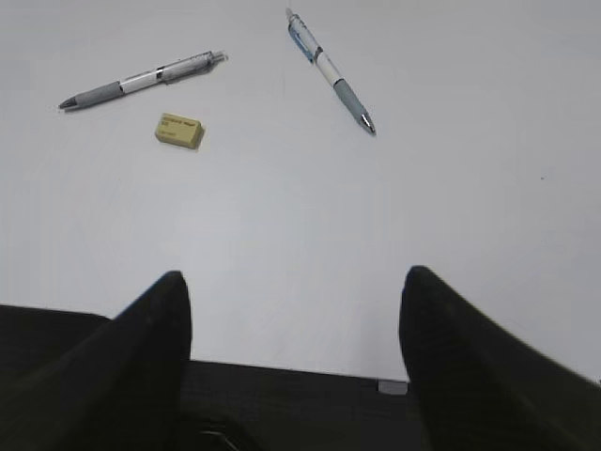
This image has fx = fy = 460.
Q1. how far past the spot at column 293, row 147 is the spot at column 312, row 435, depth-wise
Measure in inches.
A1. 24.8 in

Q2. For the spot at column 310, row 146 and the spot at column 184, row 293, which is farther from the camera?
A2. the spot at column 310, row 146

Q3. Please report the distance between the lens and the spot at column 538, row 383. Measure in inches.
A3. 2.8 in

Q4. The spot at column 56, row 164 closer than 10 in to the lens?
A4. no

